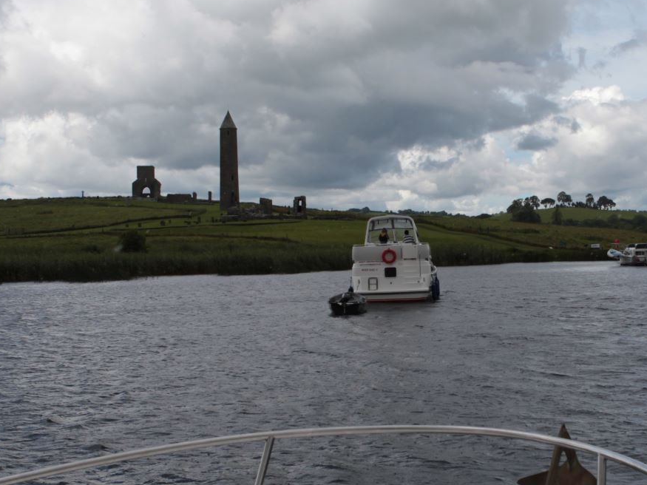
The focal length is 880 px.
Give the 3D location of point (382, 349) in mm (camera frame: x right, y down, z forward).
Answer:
(2243, 3969, 32694)

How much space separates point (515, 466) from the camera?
577 inches

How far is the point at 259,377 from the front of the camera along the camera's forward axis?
1047 inches

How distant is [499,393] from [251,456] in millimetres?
8192

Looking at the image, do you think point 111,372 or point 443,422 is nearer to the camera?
point 443,422

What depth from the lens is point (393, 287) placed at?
52.7 meters

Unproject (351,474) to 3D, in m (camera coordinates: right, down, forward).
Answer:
(0.50, 3.88, 14.82)

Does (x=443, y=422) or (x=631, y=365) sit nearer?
(x=443, y=422)

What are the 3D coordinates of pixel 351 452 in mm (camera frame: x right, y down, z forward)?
(560, 3927, 16596)

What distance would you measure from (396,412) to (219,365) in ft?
32.7

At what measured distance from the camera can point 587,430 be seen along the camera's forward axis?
17405 mm

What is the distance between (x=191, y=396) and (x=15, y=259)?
59.2 metres

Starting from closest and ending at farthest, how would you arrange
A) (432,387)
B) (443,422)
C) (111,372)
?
(443,422), (432,387), (111,372)

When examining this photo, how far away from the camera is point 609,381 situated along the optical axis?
23403mm

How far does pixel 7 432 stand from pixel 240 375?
7802mm

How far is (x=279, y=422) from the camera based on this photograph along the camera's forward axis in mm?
19532

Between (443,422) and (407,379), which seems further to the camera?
(407,379)

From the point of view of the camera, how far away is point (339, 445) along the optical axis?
1724cm

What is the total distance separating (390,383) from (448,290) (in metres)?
43.8

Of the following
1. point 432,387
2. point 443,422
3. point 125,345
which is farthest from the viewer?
point 125,345

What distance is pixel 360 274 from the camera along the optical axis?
52.8 meters

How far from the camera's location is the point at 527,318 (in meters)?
42.8

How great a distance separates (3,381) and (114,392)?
4413 mm
